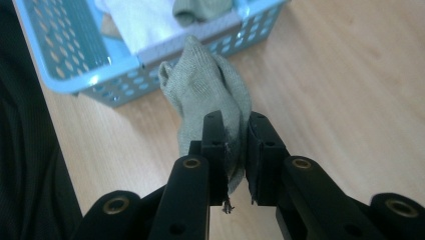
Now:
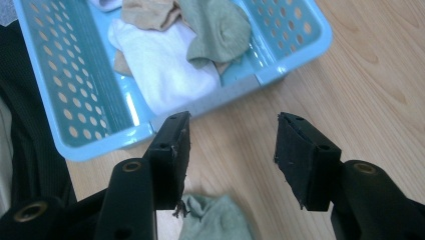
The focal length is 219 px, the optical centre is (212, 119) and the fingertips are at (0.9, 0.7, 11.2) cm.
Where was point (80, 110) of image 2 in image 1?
[67, 60]
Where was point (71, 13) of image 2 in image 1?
out of view
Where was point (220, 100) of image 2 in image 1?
[204, 33]
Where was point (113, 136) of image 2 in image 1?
[98, 69]
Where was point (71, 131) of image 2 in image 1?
[58, 71]
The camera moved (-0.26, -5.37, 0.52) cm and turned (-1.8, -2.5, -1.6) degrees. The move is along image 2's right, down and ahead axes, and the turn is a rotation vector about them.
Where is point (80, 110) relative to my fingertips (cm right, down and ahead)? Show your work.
In image 1: (67, 60)
Lens distortion: small
With the camera's turn undone = (67, 60) rotated by (1.8, 2.5, 1.6) degrees = (81, 50)
Parallax in y = 50 - 110 = -60 px
Pixels from centre = 50 - 119 = -69 px
Depth = (focal length × move down - pixels from centre × move ahead) / parallax = (219 × (-5.37) - (-69) × 0.52) / (-60) = (-1176.03 - (-35.88)) / (-60) = -1140.15 / (-60) = 19.0 cm
Right of the camera = (x - centre x) × depth / focal length = (80 - 212) × 19.0 / 219 = -11.5 cm
Down from the camera = (y - centre y) × depth / focal length = (110 - 119) × 19.0 / 219 = -0.8 cm
From the fingertips = (right, down, depth) - fingertips = (-11.5, -0.8, 19.0) - (0.9, 0.7, 11.2) = (-12.4, -1.5, 7.8) cm
Between the fingers? no
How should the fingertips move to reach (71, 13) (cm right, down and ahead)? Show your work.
In image 1: out of view, so can't triangulate
Depth by eye ≈ 25.4 cm
Right of the camera ≈ -16.5 cm
Down from the camera ≈ -12.5 cm
From the fingertips = (right, down, depth) - fingertips = (-16.5, -12.5, 25.4) - (0.9, 0.7, 11.2) = (-17.4, -13.2, 14.2) cm
Between the fingers? no
